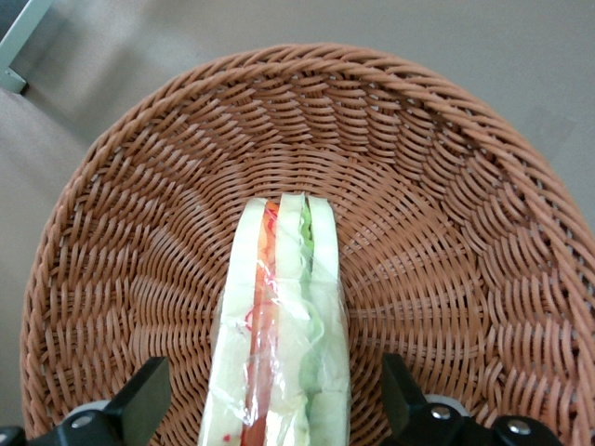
Prompt: What's the z-distance of the spot at (237, 373) from the camera?
Response: 125mm or so.

Prompt: Depth check: which is nearer the camera, the spot at (452, 90) or the spot at (253, 431)?
Response: The spot at (253, 431) is closer.

Prompt: Does the spot at (11, 332) or the spot at (84, 255) sit farther from the camera?
Response: Probably the spot at (11, 332).

